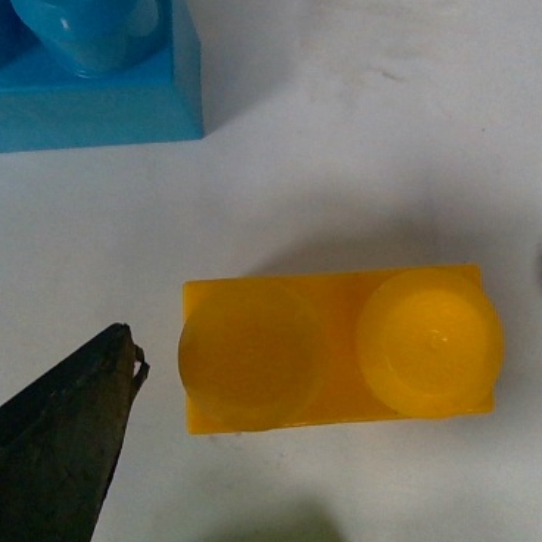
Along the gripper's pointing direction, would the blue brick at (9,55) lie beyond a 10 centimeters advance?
No
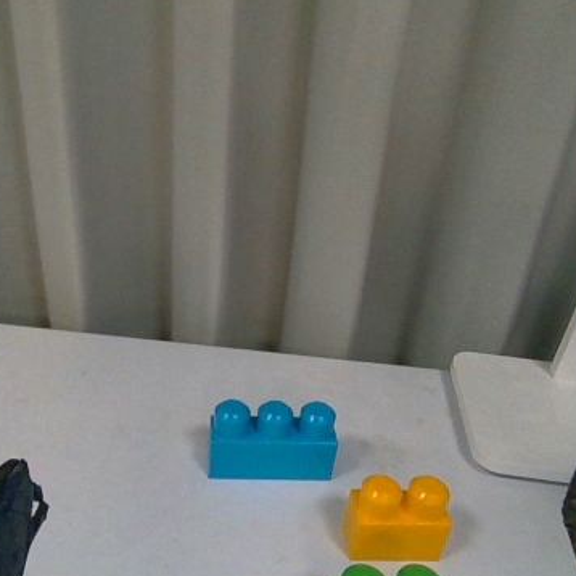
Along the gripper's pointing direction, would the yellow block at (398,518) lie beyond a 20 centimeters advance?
Yes
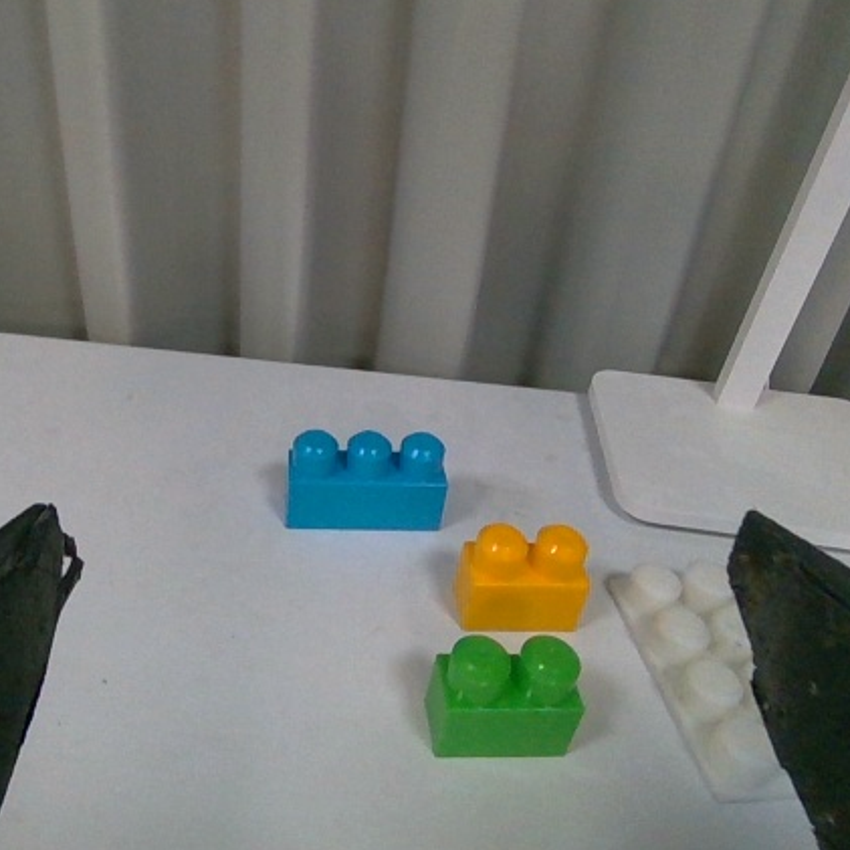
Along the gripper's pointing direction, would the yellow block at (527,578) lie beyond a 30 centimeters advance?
No
